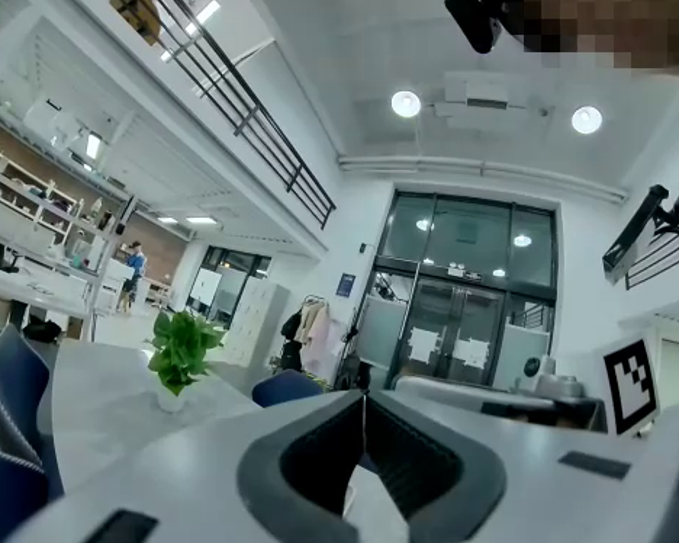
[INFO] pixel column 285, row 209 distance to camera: 3.52 meters
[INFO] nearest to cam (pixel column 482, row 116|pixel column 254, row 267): pixel column 482, row 116
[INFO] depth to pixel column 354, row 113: 4.38 meters
